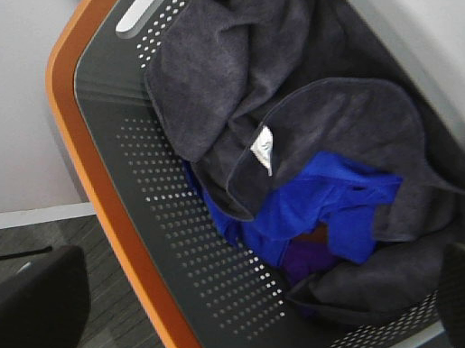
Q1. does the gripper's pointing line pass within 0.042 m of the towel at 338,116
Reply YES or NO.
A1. NO.

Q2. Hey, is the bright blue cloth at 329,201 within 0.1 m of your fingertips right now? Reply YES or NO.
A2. NO.

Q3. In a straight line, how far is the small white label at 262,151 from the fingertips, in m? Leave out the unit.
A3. 0.253

